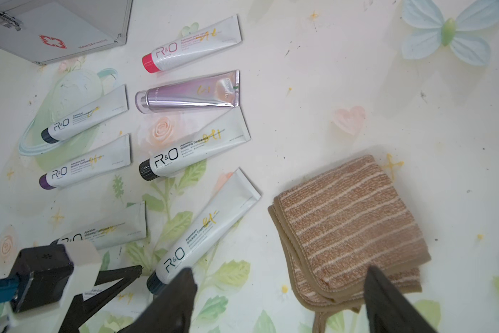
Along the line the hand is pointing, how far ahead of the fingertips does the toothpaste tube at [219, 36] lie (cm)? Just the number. 33.2
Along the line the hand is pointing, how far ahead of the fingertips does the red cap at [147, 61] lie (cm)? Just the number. 33.5
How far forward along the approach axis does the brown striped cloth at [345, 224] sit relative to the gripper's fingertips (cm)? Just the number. 12.3
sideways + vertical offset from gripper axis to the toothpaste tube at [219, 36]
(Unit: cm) left 9.7, up 4.9
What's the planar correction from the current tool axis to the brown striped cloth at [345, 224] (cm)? right 6.7, down 10.0
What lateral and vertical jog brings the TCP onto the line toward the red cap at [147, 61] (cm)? left 21.8, up 1.3
